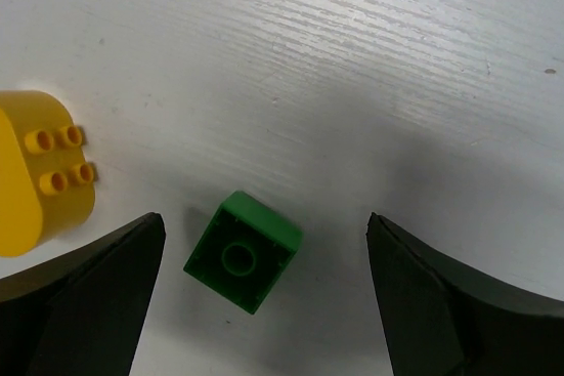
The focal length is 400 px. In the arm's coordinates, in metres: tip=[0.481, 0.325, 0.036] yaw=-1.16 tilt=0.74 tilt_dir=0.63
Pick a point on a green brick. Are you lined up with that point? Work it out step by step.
Green brick: at (243, 251)
Where the gripper would land if lowered vertically: (264, 224)
Offset right in the picture ≈ -0.008 m
Offset up in the picture ≈ -0.010 m
Picture right, in the arm's axes = (cos(yaw), sin(yaw)) = (cos(-1.16), sin(-1.16)) = (0.399, -0.917)
Picture up, in the arm's axes = (-sin(yaw), cos(yaw)) = (0.917, 0.399)
Move = offset right * picture right + offset up * picture up = -0.008 * (0.399, -0.917) + (-0.010) * (0.917, 0.399) = (-0.012, 0.003) m
New position = tip + move = (0.481, 0.325) + (-0.012, 0.003) = (0.469, 0.328) m
Distance to move = sqrt((-0.012)^2 + 0.003^2) = 0.012 m
Lined up (within 0.02 m)? 0.012 < 0.02, so yes
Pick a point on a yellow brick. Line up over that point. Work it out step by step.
Yellow brick: at (15, 169)
Where the gripper would land if lowered vertically: (264, 224)
Offset right in the picture ≈ -0.086 m
Offset up in the picture ≈ 0.021 m
Picture right, in the arm's axes = (cos(yaw), sin(yaw)) = (cos(-1.16), sin(-1.16)) = (0.399, -0.917)
Picture up, in the arm's axes = (-sin(yaw), cos(yaw)) = (0.917, 0.399)
Move = offset right * picture right + offset up * picture up = -0.086 * (0.399, -0.917) + 0.021 * (0.917, 0.399) = (-0.015, 0.087) m
New position = tip + move = (0.481, 0.325) + (-0.015, 0.087) = (0.466, 0.412) m
Distance to move = sqrt((-0.015)^2 + 0.087^2) = 0.088 m
Lined up to begin with (within 0.02 m)? 0.088 >= 0.02, so no
